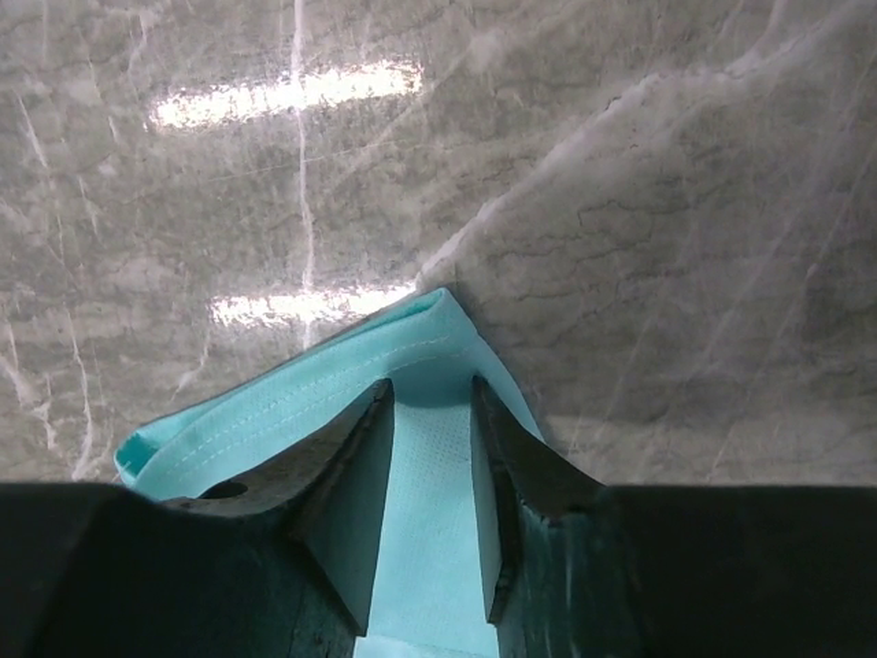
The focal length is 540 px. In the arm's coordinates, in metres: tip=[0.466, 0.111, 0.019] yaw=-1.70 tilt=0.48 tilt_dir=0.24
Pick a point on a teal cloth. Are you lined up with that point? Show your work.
Teal cloth: pixel (421, 343)
Where the gripper would land: (431, 389)
Gap right in the picture ≈ -0.002 m
Gap up in the picture ≈ 0.015 m
Picture right, in the arm's axes = (cos(yaw), sin(yaw)) = (cos(-1.70), sin(-1.70)) = (-0.129, -0.992)
Picture up, in the arm's axes = (-sin(yaw), cos(yaw)) = (0.992, -0.129)
Move = gap right × picture right + gap up × picture up = -0.002 × (-0.129, -0.992) + 0.015 × (0.992, -0.129) = (0.015, 0.000) m
Goal = tip + move = (0.466, 0.111) + (0.015, 0.000) = (0.481, 0.111) m
Length of the move = √(0.015² + 0.000²) = 0.015 m
Lined up (within 0.02 m)? 0.015 < 0.02, so yes
